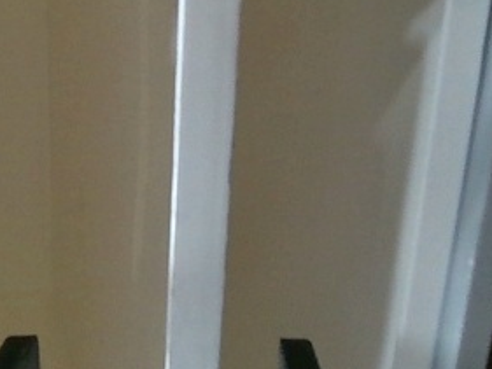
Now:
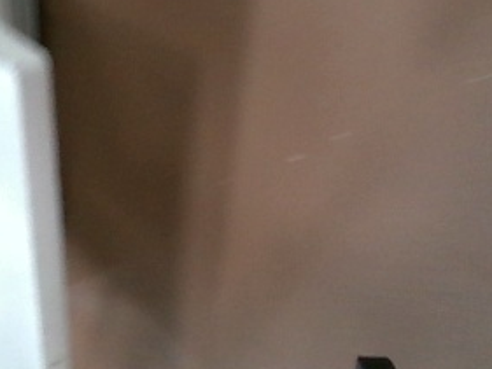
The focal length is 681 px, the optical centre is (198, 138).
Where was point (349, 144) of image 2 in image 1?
out of view
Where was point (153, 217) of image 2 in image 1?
out of view
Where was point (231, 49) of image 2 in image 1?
out of view
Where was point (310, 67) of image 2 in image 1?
out of view
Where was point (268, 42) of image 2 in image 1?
out of view
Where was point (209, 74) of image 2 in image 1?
out of view
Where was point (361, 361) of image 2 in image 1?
on the gripper
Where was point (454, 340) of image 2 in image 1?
out of view
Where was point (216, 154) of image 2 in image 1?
out of view
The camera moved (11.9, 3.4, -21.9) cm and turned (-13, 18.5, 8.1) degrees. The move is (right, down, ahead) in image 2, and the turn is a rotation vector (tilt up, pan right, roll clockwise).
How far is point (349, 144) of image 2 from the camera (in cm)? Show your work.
Match in image 1: out of view, so can't triangulate
Depth by eye ≈ 23.6 cm
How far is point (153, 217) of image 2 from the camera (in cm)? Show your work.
Match in image 1: out of view, so can't triangulate
Depth by eye ≈ 35.7 cm
